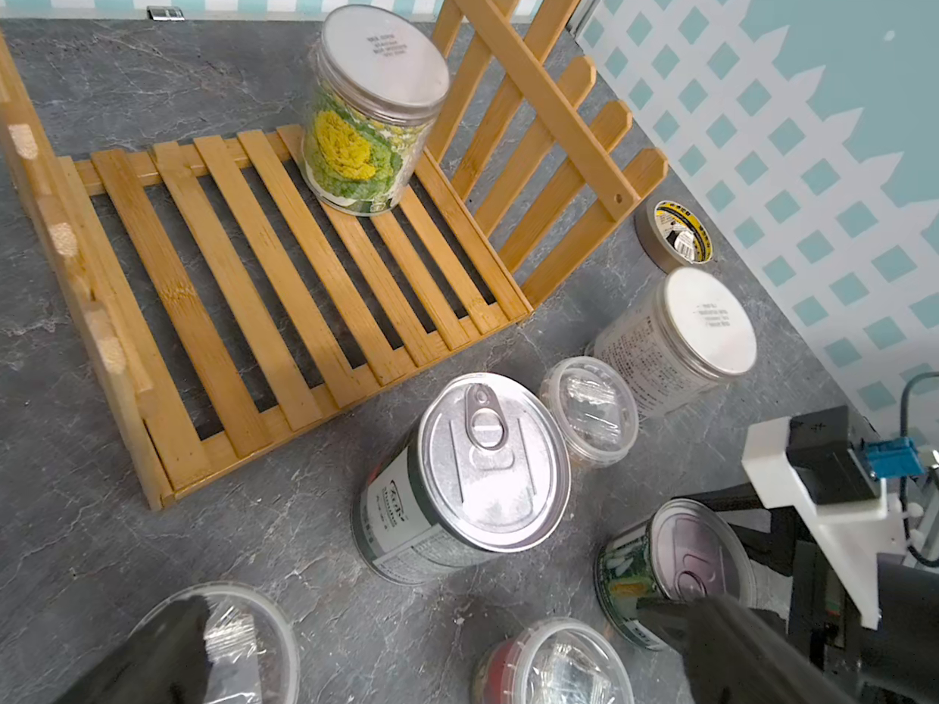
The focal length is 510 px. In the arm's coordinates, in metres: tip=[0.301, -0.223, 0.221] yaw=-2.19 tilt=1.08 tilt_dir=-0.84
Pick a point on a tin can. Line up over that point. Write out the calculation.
Tin can: pixel (679, 558)
Where the gripper would land: (291, 666)
Offset right in the image ≈ 0.214 m
Offset up in the image ≈ 0.054 m
Image right, in the arm's axes = (cos(yaw), sin(yaw)) = (cos(-2.19), sin(-2.19)) = (-0.580, -0.814)
Image up, in the arm's axes = (-sin(yaw), cos(yaw)) = (0.814, -0.580)
Move = offset right · image right + offset up · image up = 0.214 · (-0.580, -0.814) + 0.054 · (0.814, -0.580) = (-0.080, -0.206) m
Goal = tip + move = (0.301, -0.223) + (-0.080, -0.206) = (0.221, -0.429) m
Length of the move = √((-0.080)² + (-0.206)²) = 0.221 m
Lined up before moving (within 0.02 m)? 0.221 ≥ 0.02, so no
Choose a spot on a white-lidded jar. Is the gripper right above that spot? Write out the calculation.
White-lidded jar: pixel (679, 347)
Where the gripper would land: (291, 666)
Offset right in the image ≈ 0.222 m
Offset up in the image ≈ 0.178 m
Image right, in the arm's axes = (cos(yaw), sin(yaw)) = (cos(-2.19), sin(-2.19)) = (-0.580, -0.814)
Image up, in the arm's axes = (-sin(yaw), cos(yaw)) = (0.814, -0.580)
Move = offset right · image right + offset up · image up = 0.222 · (-0.580, -0.814) + 0.178 · (0.814, -0.580) = (0.016, -0.284) m
Goal = tip + move = (0.301, -0.223) + (0.016, -0.284) = (0.317, -0.507) m
Length of the move = √(0.016² + (-0.284)²) = 0.284 m
Lined up (within 0.02 m)? 0.284 ≥ 0.02, so no
